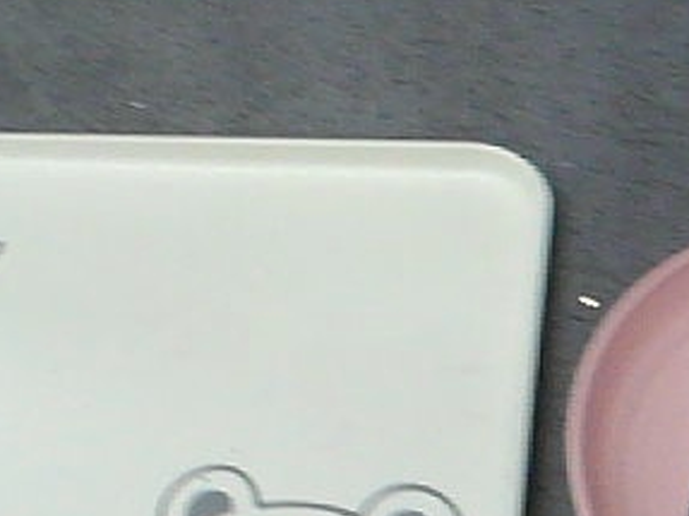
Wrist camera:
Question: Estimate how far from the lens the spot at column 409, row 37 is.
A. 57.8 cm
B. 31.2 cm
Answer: A.

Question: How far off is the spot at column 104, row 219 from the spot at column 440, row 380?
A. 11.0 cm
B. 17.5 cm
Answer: B.

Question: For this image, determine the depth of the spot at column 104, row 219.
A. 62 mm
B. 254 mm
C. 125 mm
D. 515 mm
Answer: D.

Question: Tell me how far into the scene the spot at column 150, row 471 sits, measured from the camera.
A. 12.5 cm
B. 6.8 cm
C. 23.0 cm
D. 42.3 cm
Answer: D.

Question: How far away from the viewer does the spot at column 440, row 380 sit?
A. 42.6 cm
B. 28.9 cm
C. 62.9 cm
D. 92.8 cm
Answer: A.

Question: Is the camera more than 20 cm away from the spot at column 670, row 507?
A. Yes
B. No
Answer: A.

